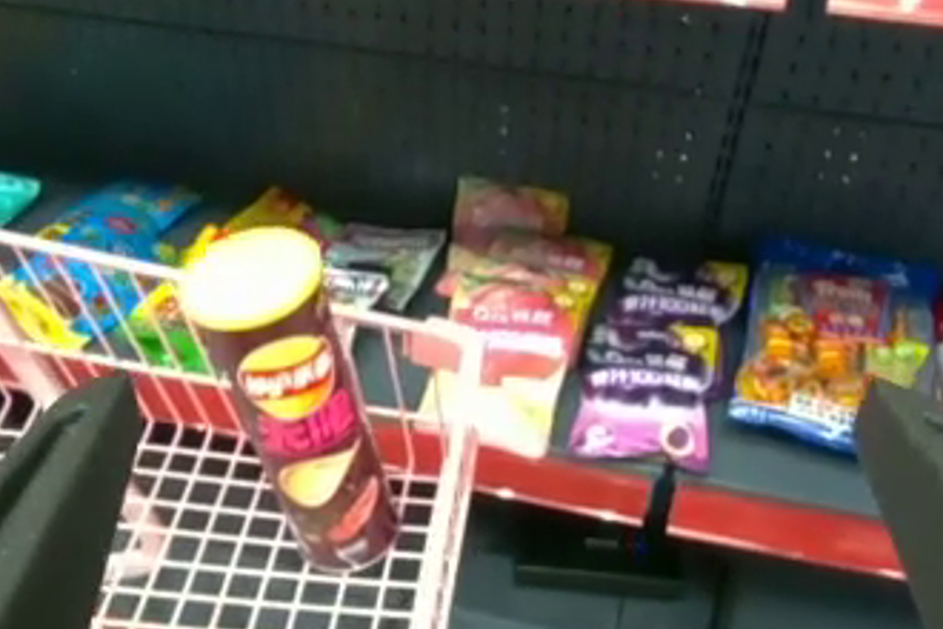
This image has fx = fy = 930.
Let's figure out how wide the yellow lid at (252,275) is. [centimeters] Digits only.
6.7
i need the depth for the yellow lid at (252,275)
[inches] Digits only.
17.1
